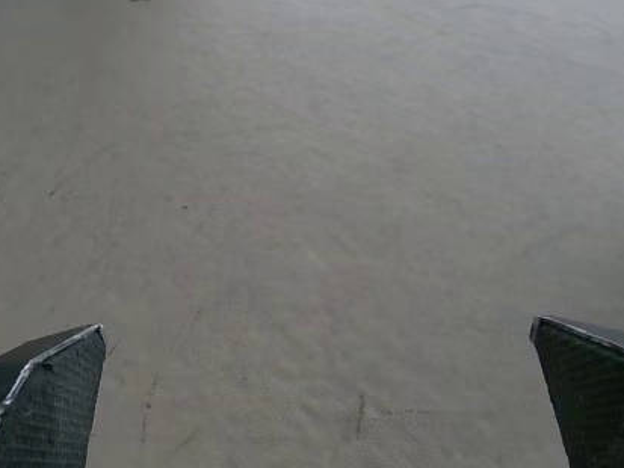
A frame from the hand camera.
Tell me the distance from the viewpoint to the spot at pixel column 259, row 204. About 179 mm.
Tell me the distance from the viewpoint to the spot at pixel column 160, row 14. About 244 mm.
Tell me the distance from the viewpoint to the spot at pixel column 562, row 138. About 208 mm.
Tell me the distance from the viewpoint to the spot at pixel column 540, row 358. About 99 mm.
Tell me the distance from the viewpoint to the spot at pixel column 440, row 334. About 154 mm.
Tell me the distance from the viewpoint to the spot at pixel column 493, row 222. About 181 mm.
